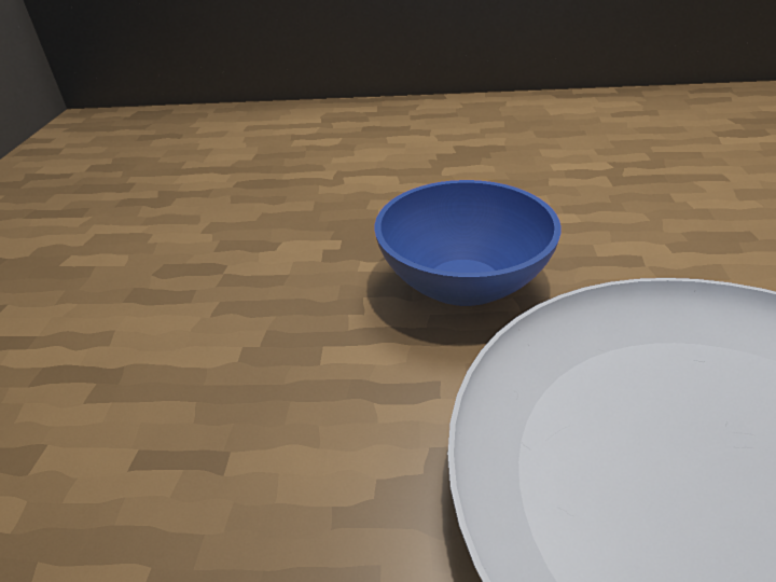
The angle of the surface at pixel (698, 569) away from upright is 90°.
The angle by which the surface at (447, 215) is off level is 57°.
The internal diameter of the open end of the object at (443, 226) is 10.2 cm.
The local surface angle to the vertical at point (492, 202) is 21°.
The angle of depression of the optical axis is 38°.
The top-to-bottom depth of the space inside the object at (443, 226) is 4.3 cm.
